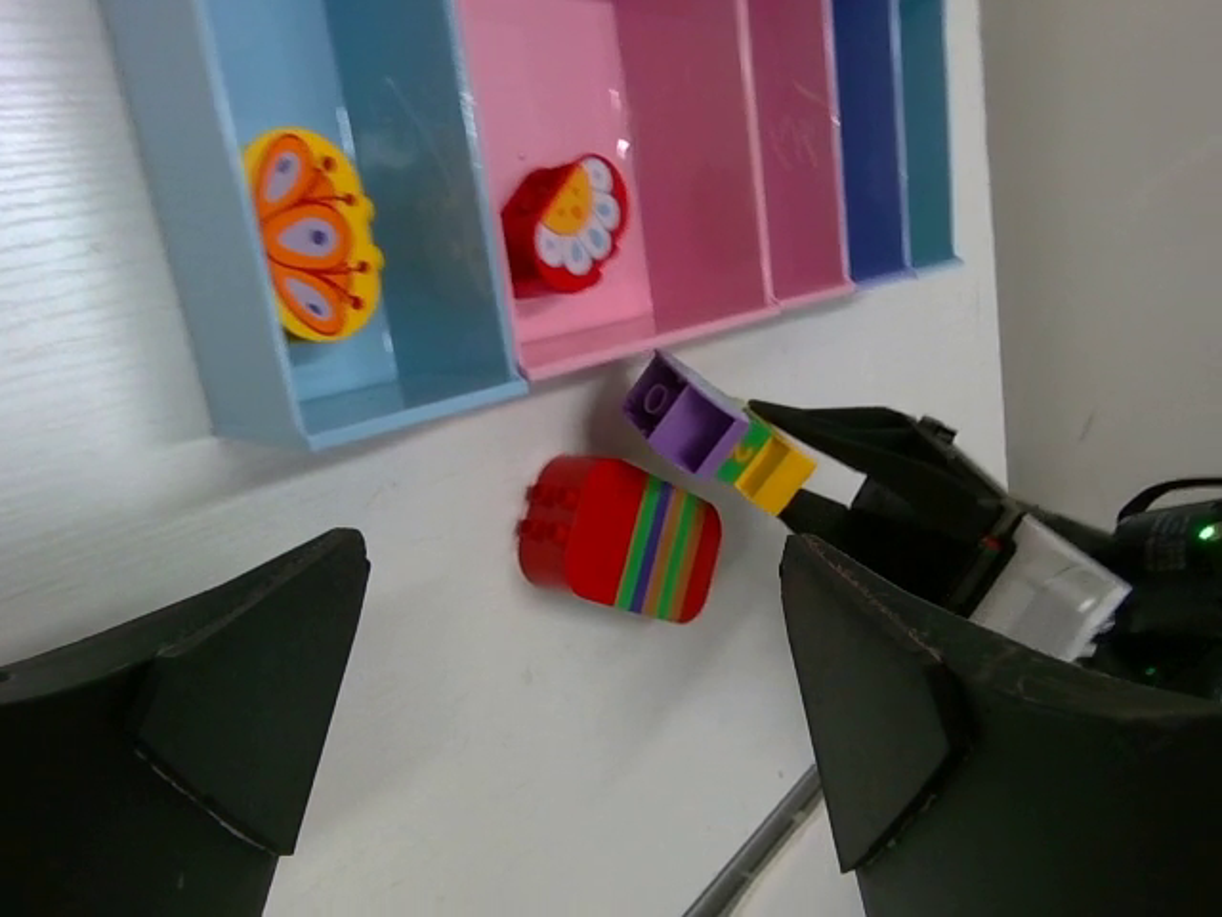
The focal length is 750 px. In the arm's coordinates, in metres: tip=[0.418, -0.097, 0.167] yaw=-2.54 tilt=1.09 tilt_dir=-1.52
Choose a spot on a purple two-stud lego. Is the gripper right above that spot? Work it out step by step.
Purple two-stud lego: at (694, 425)
Spot straight below the gripper: (270, 503)
Error right in the image ~ 0.161 m
Error up in the image ~ 0.029 m
Image right, in the arm's axes = (cos(yaw), sin(yaw)) = (cos(-2.54), sin(-2.54)) = (-0.824, -0.566)
Image up, in the arm's axes = (-sin(yaw), cos(yaw)) = (0.566, -0.824)
Move = error right * image right + error up * image up = 0.161 * (-0.824, -0.566) + 0.029 * (0.566, -0.824) = (-0.116, -0.115) m
Goal = tip + move = (0.418, -0.097) + (-0.116, -0.115) = (0.302, -0.212) m
Distance to move = sqrt((-0.116)**2 + (-0.115)**2) = 0.163 m
Lined up (within 0.02 m)? 0.163 >= 0.02, so no
